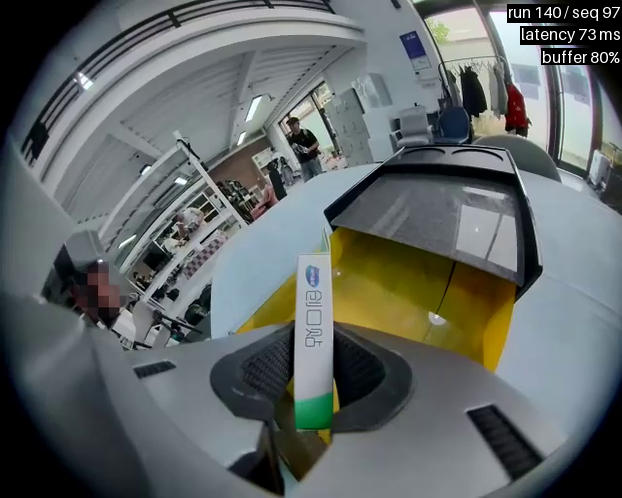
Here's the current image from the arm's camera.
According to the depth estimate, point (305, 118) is 3.44m from the camera.
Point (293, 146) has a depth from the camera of 2.24m.
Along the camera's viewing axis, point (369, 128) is 2.17m out.
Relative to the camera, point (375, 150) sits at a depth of 2.43m.
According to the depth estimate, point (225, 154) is 4.29m from the camera.
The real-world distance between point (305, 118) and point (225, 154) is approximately 3.11m.
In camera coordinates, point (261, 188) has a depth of 5.24m.
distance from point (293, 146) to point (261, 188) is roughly 3.48m
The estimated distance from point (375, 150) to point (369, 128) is 0.43m.
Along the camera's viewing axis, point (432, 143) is 1.41m out.
